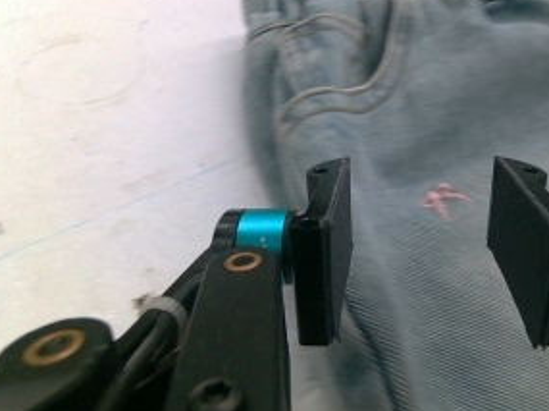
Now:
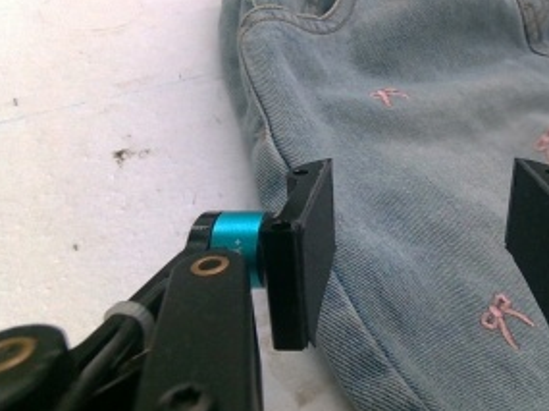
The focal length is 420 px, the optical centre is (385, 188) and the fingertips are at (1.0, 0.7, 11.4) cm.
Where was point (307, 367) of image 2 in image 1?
out of view
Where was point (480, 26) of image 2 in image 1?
out of view
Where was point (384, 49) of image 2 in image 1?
[446, 114]
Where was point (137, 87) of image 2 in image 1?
[151, 189]
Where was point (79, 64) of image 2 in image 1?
[75, 158]
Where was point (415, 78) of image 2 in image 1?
[474, 151]
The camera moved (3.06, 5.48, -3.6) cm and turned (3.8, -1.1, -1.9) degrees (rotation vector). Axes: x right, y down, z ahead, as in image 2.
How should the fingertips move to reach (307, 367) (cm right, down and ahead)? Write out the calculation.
Same point in image 1: out of view, so can't triangulate
Depth ≈ 12.2 cm
Right of the camera = (x − centre x) × depth ÷ focal length = (307 − 385) × 12.2 ÷ 420 = -2.3 cm
Down from the camera = (y − centre y) × depth ÷ focal length = (367 − 188) × 12.2 ÷ 420 = 5.2 cm
Offset = (right, down, depth) − fingertips = (-2.3, 5.2, 12.2) − (1.0, 0.7, 11.4) = (-3.3, 4.5, 0.8) cm
Between the fingers? no
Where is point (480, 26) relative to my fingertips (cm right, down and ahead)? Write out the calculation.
Same point in image 1: out of view, so can't triangulate
Depth ≈ 22.9 cm
Right of the camera = (x − centre x) × depth ÷ focal length = (480 − 385) × 22.9 ÷ 420 = 5.2 cm
Down from the camera = (y − centre y) × depth ÷ focal length = (26 − 188) × 22.9 ÷ 420 = -8.8 cm
Offset = (right, down, depth) − fingertips = (5.2, -8.8, 22.9) − (1.0, 0.7, 11.4) = (4.2, -9.5, 11.5) cm
Between the fingers? no
